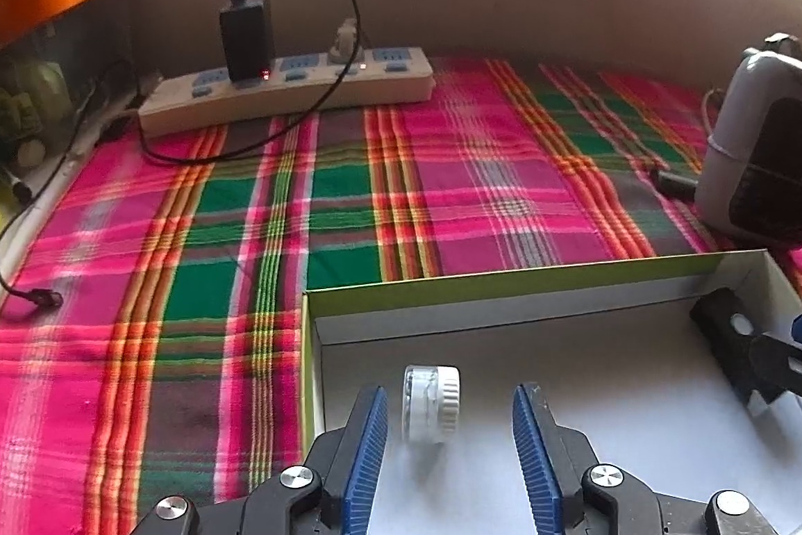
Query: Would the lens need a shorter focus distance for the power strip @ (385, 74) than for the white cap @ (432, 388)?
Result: No
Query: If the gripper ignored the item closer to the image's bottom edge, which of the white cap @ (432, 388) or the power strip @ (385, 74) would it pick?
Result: The power strip
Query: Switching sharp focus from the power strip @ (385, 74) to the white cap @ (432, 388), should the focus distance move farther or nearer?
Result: Nearer
